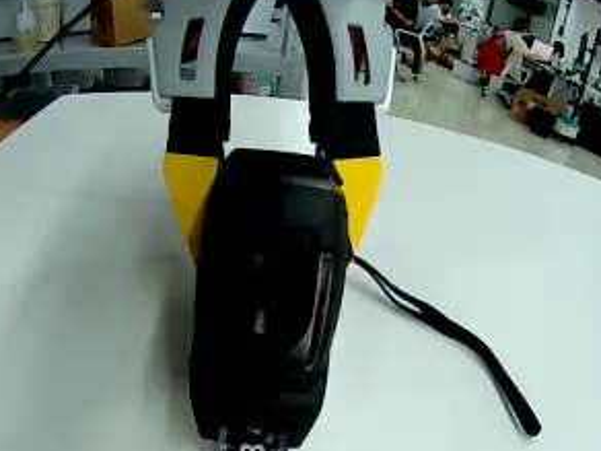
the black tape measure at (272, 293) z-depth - 12.6 cm
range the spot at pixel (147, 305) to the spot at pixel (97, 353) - 3.6 cm
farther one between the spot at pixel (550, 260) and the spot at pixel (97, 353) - The spot at pixel (550, 260)
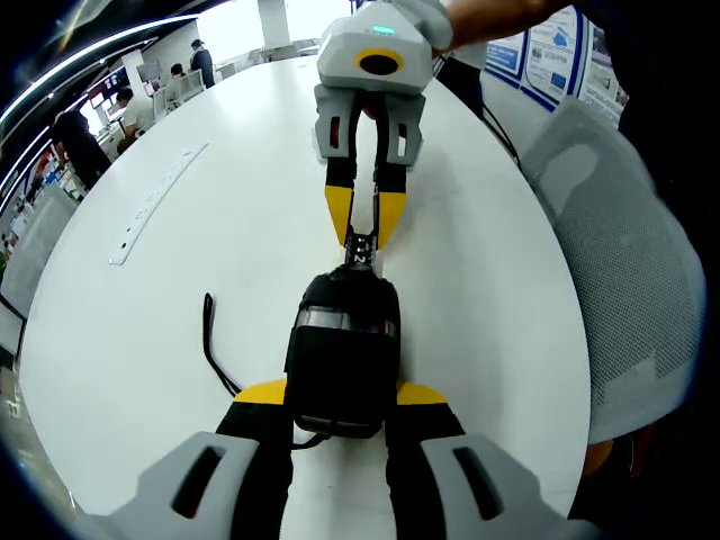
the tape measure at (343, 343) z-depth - 8.9 cm
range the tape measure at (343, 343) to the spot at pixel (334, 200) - 12.5 cm
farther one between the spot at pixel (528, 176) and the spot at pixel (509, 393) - The spot at pixel (528, 176)
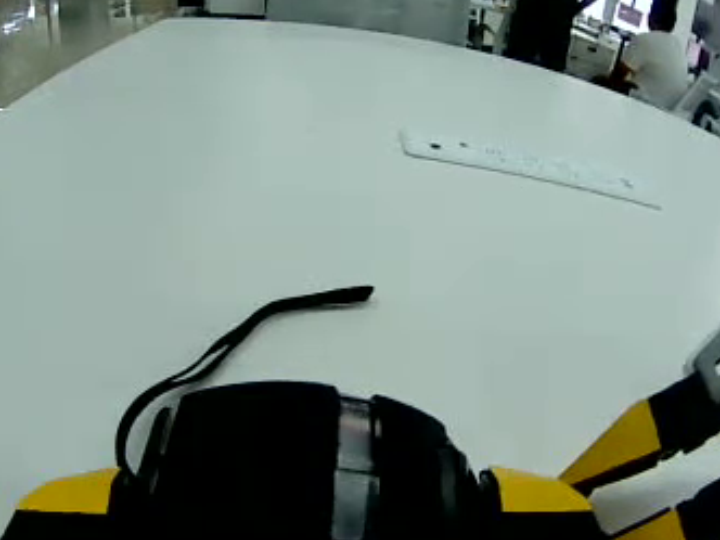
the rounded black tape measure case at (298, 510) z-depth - 8.2 cm
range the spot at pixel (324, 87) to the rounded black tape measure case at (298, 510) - 52.1 cm
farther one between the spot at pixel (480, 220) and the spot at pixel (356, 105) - The spot at pixel (356, 105)
